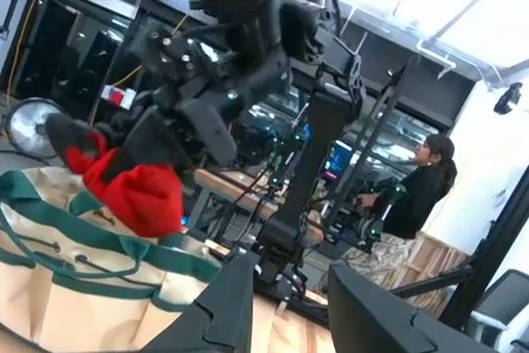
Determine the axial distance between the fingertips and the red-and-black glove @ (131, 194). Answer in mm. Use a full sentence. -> In the pointing direction, the distance still to close between the jaws and the red-and-black glove @ (131, 194) is 224 millimeters.
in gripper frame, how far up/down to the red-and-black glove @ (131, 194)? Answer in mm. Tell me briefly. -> It's 42 millimeters down in the gripper's frame.
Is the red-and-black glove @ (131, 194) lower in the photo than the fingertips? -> No.
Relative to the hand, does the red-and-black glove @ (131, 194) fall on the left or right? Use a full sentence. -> From the hand's current position, the red-and-black glove @ (131, 194) is to the left.
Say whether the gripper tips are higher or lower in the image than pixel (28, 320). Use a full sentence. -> The gripper tips are higher in the image.
